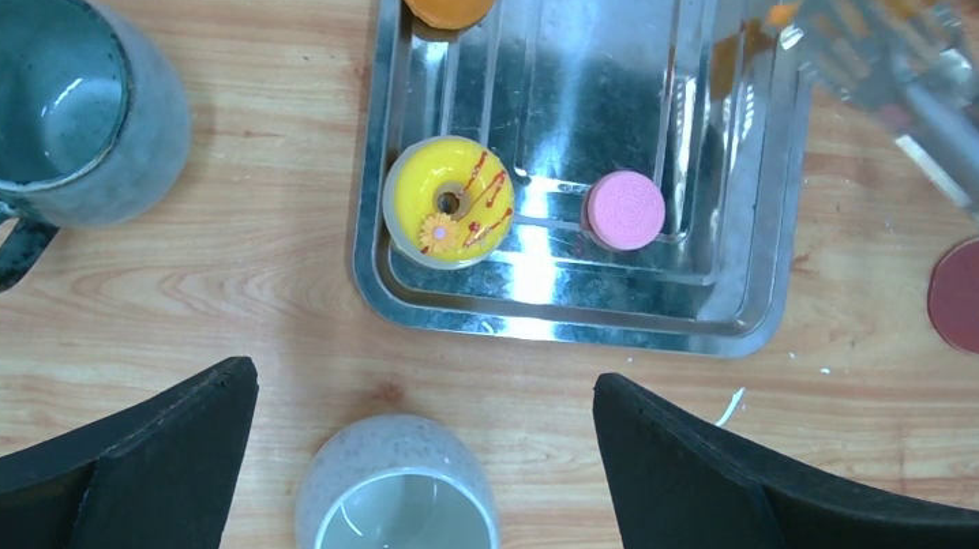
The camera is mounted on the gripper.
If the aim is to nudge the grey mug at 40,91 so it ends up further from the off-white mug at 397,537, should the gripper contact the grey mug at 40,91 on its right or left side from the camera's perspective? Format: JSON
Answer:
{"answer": "right"}
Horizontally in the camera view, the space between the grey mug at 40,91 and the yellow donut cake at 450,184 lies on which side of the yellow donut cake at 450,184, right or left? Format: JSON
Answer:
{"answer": "left"}
